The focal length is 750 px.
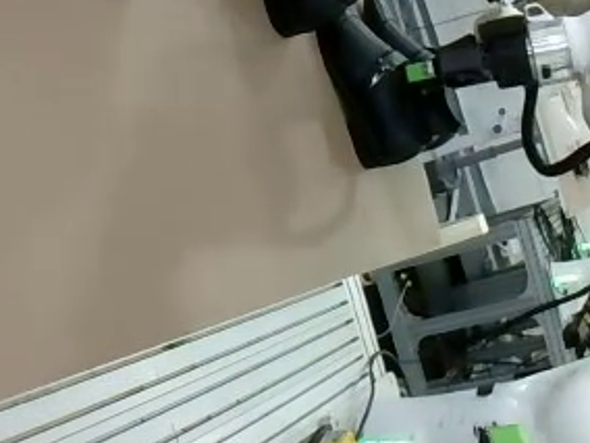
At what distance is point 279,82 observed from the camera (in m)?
0.853

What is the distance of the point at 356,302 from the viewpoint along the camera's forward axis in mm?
1177

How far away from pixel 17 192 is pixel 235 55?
36.1cm

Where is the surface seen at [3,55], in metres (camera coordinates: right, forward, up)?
(-0.207, 0.505, 0.120)

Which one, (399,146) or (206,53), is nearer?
(206,53)

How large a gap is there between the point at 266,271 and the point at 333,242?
0.159m

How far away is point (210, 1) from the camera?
0.769 m

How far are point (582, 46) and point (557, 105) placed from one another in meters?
2.113

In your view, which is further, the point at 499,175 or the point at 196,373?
the point at 499,175

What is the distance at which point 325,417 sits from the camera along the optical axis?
3.338ft

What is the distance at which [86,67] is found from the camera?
0.579 metres

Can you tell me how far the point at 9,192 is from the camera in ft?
1.583

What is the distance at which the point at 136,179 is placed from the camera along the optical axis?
1.966 feet

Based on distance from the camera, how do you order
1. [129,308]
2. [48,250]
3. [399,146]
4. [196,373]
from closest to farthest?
[48,250]
[129,308]
[196,373]
[399,146]

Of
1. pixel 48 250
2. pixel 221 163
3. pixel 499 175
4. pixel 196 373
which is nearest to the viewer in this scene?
pixel 48 250

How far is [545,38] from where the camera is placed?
3.055 ft

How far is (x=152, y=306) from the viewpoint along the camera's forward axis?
58.1cm

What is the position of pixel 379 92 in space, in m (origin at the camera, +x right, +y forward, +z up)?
(0.110, 0.974, 0.168)

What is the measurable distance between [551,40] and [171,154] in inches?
21.77

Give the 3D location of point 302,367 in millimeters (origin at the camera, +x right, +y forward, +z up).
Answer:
(11, 1008, -196)

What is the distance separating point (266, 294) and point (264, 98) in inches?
8.86

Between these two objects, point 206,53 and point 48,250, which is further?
point 206,53

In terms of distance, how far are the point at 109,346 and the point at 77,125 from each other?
169 millimetres
